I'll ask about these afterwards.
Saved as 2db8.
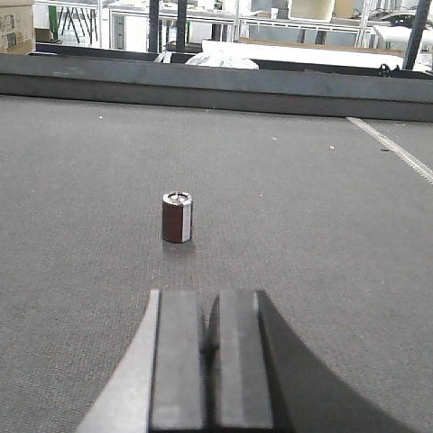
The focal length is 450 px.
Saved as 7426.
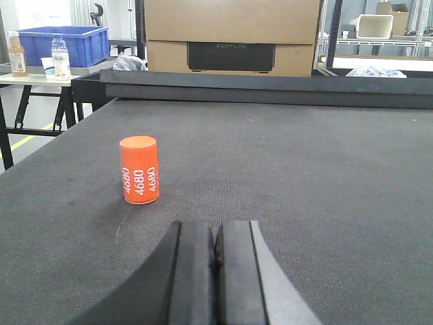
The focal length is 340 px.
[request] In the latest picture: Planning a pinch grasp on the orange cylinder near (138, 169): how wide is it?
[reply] A grasp on the orange cylinder near (138, 169) requires a jaw opening of about 4.6 cm.
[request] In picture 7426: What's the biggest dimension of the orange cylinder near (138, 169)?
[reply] The span of the orange cylinder near (138, 169) along its longest direction is 9.0 cm.
